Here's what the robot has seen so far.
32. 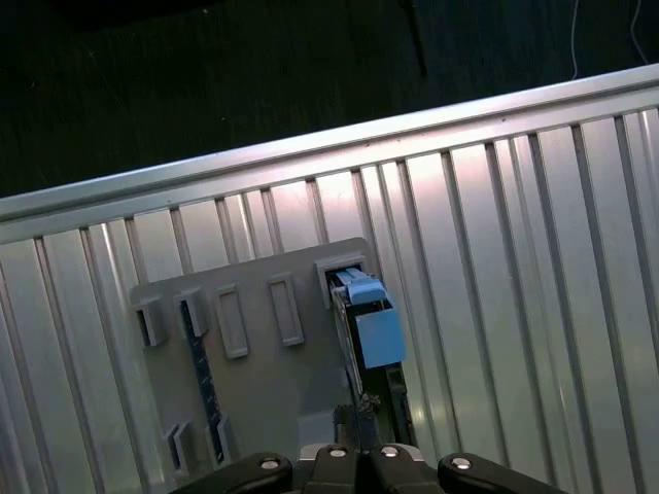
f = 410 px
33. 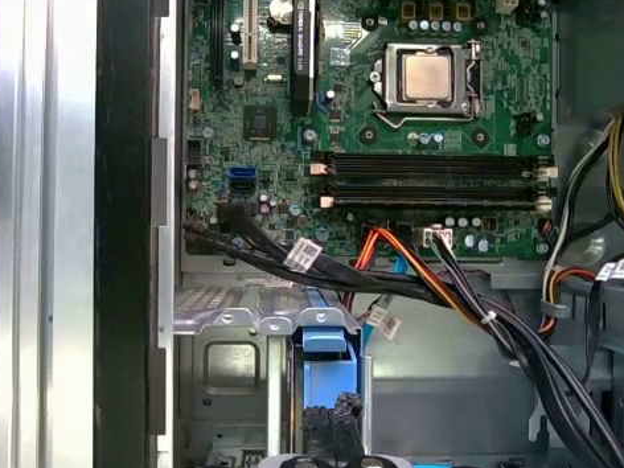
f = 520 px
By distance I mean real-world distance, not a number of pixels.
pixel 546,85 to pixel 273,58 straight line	7 in.
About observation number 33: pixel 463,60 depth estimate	14 in.
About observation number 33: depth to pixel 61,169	14 in.
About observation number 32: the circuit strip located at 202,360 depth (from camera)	13 in.
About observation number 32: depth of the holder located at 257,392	14 in.
